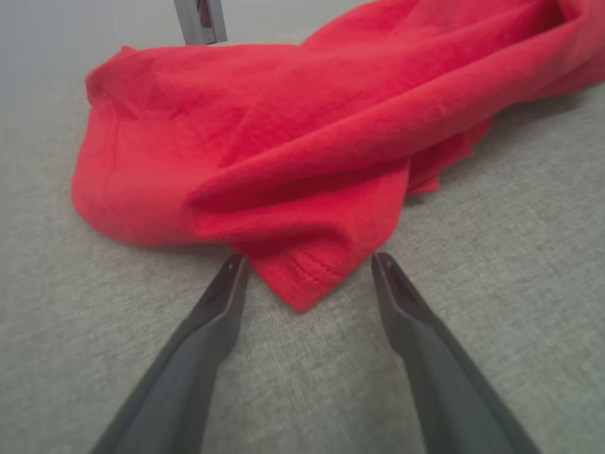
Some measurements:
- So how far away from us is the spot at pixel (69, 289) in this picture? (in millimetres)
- approx. 108 mm
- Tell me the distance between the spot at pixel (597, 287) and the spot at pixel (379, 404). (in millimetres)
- approx. 95 mm
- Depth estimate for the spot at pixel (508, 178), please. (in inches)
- approx. 5.4 in
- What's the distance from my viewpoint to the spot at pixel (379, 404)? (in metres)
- approx. 0.086 m
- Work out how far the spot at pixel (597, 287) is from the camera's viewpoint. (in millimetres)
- approx. 106 mm
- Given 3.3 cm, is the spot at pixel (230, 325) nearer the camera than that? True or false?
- false
